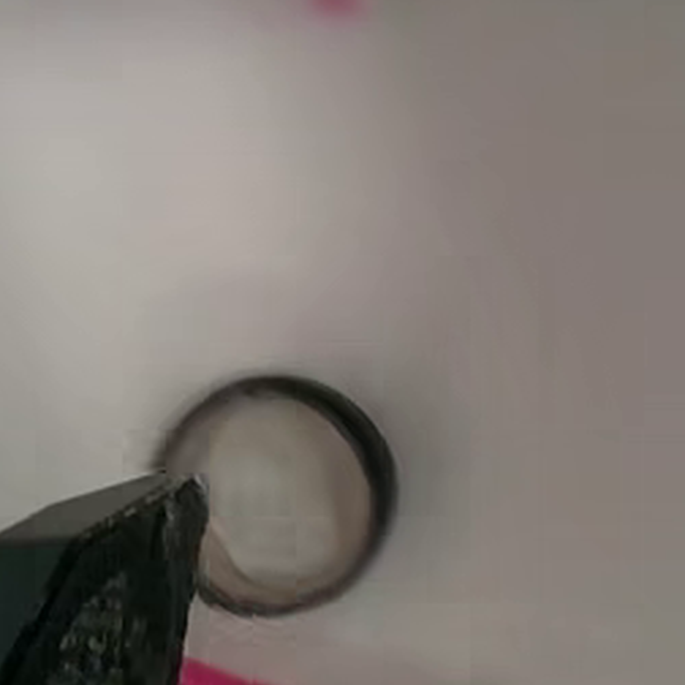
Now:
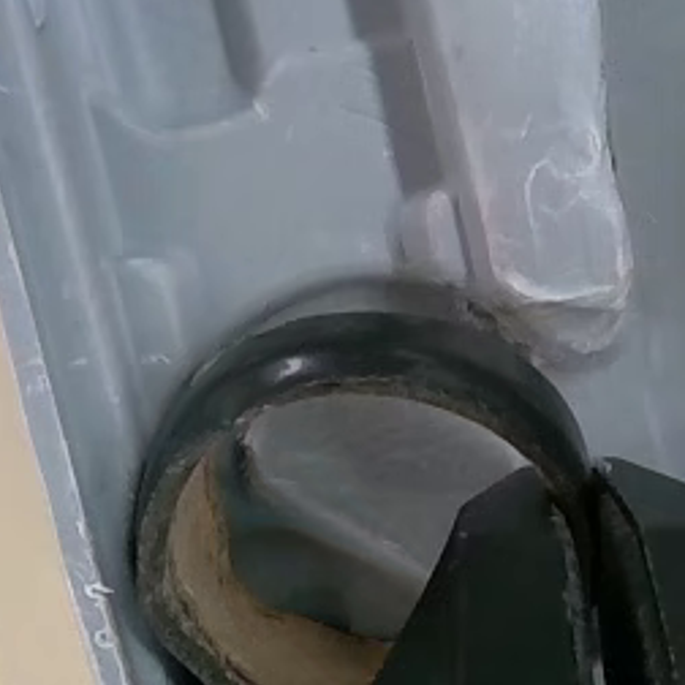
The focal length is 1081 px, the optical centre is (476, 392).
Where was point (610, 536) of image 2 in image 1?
on the gripper
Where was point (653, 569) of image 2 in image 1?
on the gripper
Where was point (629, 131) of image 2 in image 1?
out of view
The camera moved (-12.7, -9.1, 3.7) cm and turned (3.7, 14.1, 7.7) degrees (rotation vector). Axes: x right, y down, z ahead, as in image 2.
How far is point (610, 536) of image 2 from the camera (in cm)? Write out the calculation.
Match in image 1: it moves with the camera, so can't triangulate
Depth ≈ 8.8 cm
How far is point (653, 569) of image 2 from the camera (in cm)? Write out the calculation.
Match in image 1: it moves with the camera, so can't triangulate
Depth ≈ 7.7 cm
